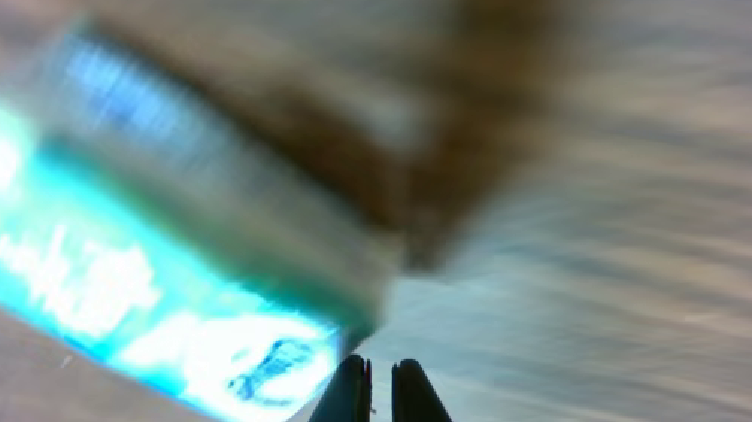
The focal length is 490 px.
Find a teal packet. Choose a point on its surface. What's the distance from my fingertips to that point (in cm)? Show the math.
Where the fingertips would meet: pixel (393, 383), depth ≈ 9.5 cm
Teal packet: pixel (138, 230), depth ≈ 7.8 cm
Forward = object depth - fingertip depth = 7.8 - 9.5 = -1.7 cm
Right of the fingertips ≈ -4.1 cm
Down from the fingertips ≈ -3.1 cm
Distance = sqrt(forward^2 + right^2 + down^2) = sqrt((-1.7)^2 + (-4.1)^2 + (-3.1)^2) = 5.4 cm
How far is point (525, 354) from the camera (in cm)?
11.6
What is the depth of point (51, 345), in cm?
14.9
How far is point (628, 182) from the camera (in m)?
0.09
